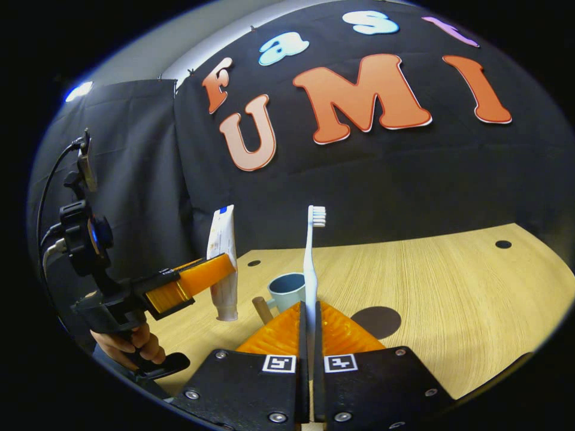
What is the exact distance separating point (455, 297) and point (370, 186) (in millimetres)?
431

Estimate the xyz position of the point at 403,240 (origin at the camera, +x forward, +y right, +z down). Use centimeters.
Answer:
(55.7, 39.2, 9.4)

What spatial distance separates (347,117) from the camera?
483 mm

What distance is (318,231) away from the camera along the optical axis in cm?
72.0

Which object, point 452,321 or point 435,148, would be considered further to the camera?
point 435,148

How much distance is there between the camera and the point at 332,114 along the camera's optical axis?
501 mm

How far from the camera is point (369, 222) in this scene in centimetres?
59.6

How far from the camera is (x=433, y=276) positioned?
31.6 centimetres

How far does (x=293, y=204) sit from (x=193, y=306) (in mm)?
537

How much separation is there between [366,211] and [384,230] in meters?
0.097

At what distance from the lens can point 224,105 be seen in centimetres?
72.0

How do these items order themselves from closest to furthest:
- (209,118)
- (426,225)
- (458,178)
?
(458,178), (426,225), (209,118)

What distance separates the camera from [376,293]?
344 mm

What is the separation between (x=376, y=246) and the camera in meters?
0.593

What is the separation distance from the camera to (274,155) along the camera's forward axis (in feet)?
2.230

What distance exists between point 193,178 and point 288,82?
0.663m

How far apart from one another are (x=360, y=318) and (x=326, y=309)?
23.1 cm

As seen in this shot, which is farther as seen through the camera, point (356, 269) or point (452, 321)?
point (356, 269)

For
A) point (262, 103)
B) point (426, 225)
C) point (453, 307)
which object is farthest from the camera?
point (262, 103)

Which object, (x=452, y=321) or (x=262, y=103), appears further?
(x=262, y=103)

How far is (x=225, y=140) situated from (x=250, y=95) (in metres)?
0.259

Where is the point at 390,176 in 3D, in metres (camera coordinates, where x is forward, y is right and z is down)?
(0.497, 0.302, -0.133)

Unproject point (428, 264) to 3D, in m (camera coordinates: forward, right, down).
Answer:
(0.369, 0.349, 0.140)
